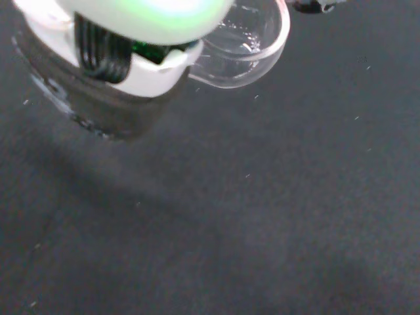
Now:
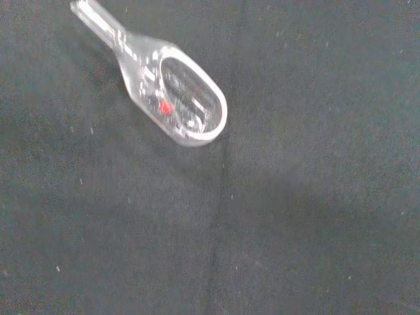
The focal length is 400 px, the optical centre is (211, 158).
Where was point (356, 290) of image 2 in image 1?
out of view
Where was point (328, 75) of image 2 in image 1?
[244, 141]
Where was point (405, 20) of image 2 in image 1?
[356, 90]
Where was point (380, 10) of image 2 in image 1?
[325, 77]
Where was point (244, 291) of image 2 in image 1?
out of view
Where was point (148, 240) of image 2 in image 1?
out of view
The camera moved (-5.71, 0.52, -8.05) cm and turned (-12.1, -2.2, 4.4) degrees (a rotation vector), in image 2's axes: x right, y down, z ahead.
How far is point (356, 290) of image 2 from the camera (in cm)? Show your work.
Match in image 1: out of view, so can't triangulate
Estimated depth ≈ 20.3 cm
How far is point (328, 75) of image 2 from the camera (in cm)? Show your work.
Match in image 1: (244, 141)
Lens distortion: small
Corrected for the turn = (244, 141) rotated by (12.1, 2.2, -4.4) degrees = (256, 51)
Parallax in x = 256 - 328 = -72 px
Pixels from centre = 256 - 211 = 45 px
Depth = (focal length * move right - pixels from centre * move ahead) / parallax = (400 * (-5.71) - 45 * (-8.05)) / (-72) = (-2284 - (-362.25)) / (-72) = -1921.75 / (-72) = 26.7 cm
